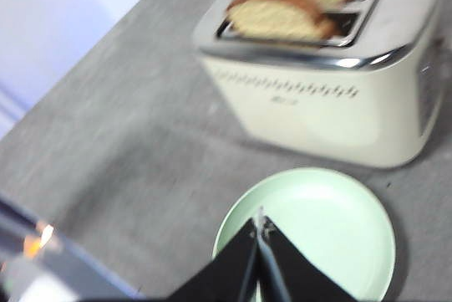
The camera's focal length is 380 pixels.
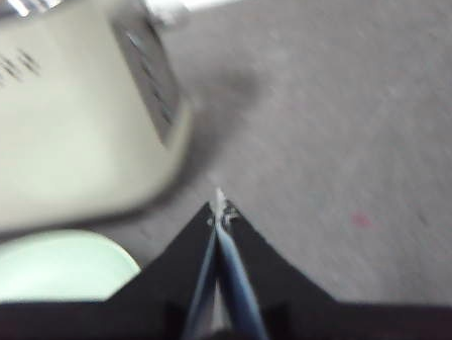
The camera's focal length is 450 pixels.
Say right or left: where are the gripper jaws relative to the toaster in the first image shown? left
